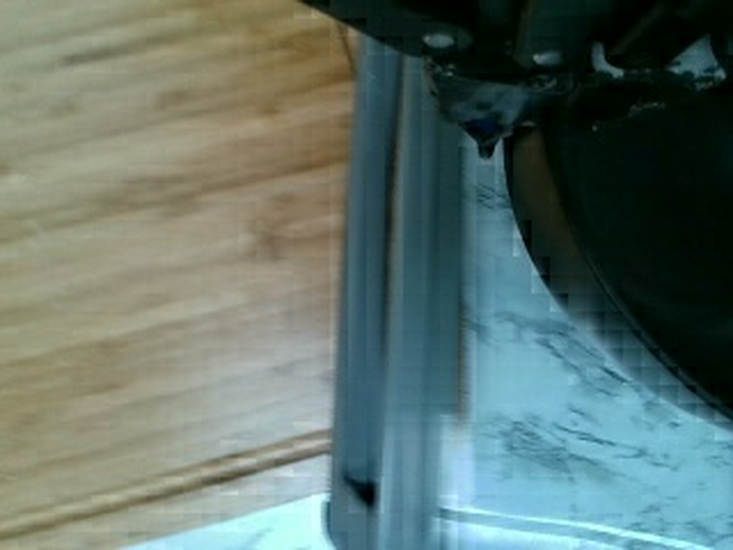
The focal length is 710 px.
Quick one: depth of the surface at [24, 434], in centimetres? Its depth is about 29 centimetres.
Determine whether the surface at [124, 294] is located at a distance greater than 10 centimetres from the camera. yep
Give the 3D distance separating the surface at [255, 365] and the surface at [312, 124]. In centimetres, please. About 11 centimetres, straight-line.
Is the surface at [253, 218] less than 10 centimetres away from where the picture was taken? nope
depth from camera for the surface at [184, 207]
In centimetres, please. Depth: 31 centimetres.
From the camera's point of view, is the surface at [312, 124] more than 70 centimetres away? nope
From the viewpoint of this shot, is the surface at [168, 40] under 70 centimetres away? yep
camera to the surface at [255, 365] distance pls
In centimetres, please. Somewhere near 29 centimetres.
